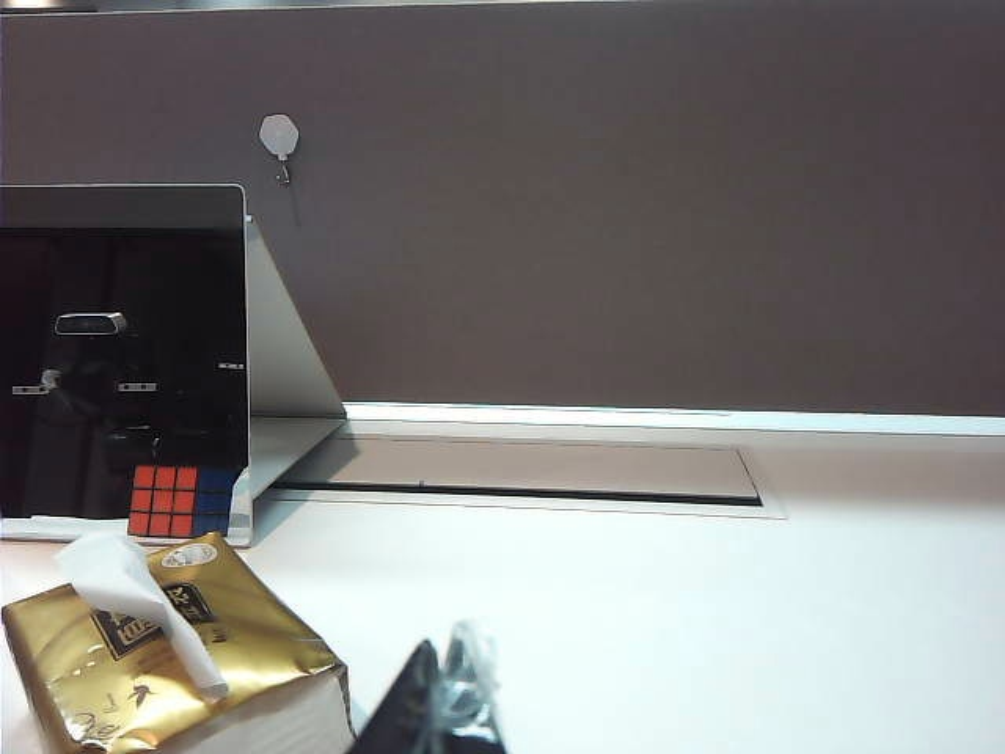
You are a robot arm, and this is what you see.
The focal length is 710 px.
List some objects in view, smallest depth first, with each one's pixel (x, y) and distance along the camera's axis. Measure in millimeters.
gold tissue pack: [95, 680]; 265 mm
silver monitor: [162, 369]; 463 mm
rubik's cube: [167, 501]; 469 mm
white wall hook: [278, 134]; 572 mm

